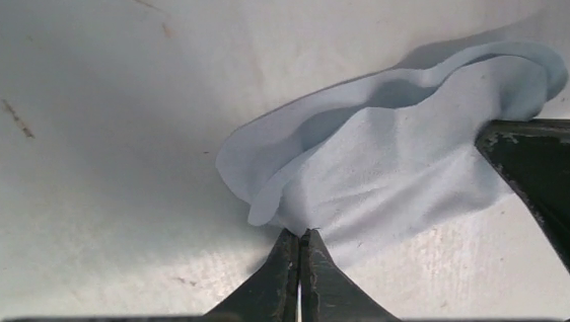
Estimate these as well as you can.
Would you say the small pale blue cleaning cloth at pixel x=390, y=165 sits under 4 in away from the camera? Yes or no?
no
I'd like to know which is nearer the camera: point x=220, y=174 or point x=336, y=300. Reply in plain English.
Point x=336, y=300, it seems.
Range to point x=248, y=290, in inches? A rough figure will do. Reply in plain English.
Its depth is about 4 in.
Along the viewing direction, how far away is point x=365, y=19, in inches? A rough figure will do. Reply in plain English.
It's roughly 5 in from the lens.
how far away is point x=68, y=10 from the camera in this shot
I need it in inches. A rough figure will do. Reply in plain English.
4 in, roughly.
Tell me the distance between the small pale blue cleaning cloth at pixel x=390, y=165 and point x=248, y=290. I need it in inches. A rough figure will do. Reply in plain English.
Roughly 3 in.
